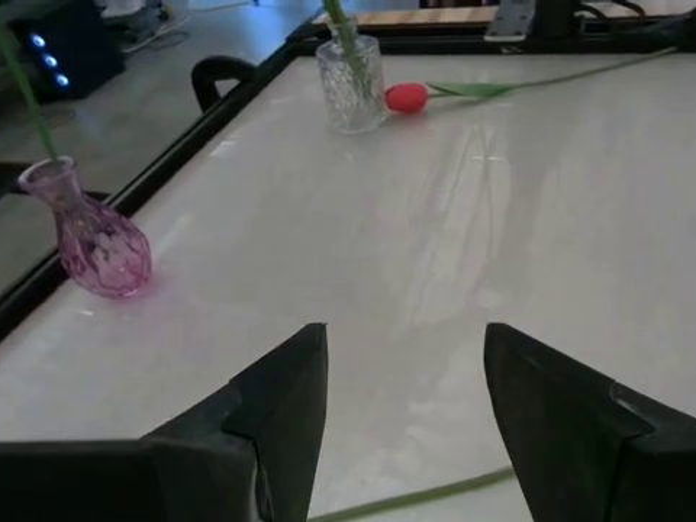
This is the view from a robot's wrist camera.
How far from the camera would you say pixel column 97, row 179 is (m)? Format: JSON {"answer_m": 2.293}
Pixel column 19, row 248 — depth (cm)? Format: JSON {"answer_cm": 196.8}
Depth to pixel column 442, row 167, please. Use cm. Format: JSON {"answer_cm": 44.1}
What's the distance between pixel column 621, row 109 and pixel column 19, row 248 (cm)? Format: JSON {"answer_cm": 222.4}
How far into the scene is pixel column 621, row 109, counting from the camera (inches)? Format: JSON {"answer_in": 18.1}
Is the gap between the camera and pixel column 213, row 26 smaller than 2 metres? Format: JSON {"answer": false}
